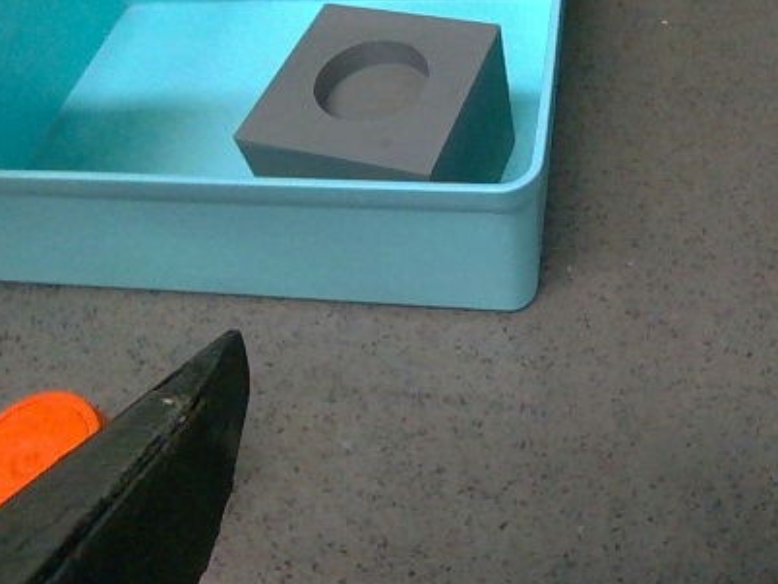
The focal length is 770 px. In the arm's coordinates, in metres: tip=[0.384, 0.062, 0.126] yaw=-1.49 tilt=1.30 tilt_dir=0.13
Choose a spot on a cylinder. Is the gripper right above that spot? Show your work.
Cylinder: pixel (24, 451)
Where the gripper would land: below the picture
Gap right in the picture ≈ -0.174 m
Gap up in the picture ≈ 0.050 m
Picture right, in the arm's axes = (cos(yaw), sin(yaw)) = (cos(-1.49), sin(-1.49)) = (0.081, -0.997)
Picture up, in the arm's axes = (-sin(yaw), cos(yaw)) = (0.997, 0.081)
Move = gap right * picture right + gap up * picture up = -0.174 * (0.081, -0.997) + 0.050 * (0.997, 0.081) = (0.036, 0.178) m
Goal = tip + move = (0.384, 0.062) + (0.036, 0.178) = (0.420, 0.240) m
Distance to move = sqrt(0.036^2 + 0.178^2) = 0.182 m
Lined up (within 0.02 m)? 0.182 >= 0.02, so no
